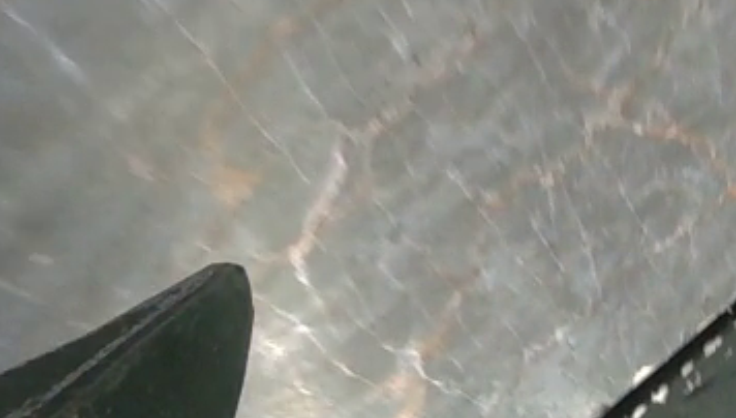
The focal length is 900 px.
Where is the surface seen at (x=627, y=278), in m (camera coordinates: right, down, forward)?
(0.095, 0.026, 0.318)

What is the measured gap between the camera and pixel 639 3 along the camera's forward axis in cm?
31.3

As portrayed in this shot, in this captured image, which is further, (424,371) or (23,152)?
(424,371)

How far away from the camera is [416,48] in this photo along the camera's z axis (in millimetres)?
270

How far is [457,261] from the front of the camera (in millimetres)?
282

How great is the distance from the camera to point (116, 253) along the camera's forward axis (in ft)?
0.77

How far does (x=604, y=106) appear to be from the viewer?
30.8 cm

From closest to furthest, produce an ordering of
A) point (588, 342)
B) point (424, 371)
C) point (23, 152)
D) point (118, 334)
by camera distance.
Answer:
point (118, 334) → point (23, 152) → point (424, 371) → point (588, 342)

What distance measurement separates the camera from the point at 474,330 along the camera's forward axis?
287 mm

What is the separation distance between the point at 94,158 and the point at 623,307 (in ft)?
0.61

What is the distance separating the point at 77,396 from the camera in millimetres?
98

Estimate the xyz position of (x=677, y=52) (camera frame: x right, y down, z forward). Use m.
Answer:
(0.117, -0.059, 0.323)

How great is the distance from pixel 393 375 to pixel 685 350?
0.436 feet

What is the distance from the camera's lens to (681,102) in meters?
0.33

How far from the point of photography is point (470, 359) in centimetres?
28.7

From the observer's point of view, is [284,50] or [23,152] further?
[284,50]

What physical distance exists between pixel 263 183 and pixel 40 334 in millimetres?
65

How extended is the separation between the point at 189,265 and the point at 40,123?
50 millimetres

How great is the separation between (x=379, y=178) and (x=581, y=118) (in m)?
0.08

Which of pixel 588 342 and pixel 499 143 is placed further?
pixel 588 342

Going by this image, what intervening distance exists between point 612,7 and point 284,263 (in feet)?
0.49

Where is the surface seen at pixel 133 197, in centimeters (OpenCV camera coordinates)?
(-5.7, -0.3, 23.5)

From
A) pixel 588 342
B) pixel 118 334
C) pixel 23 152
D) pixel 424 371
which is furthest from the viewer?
pixel 588 342
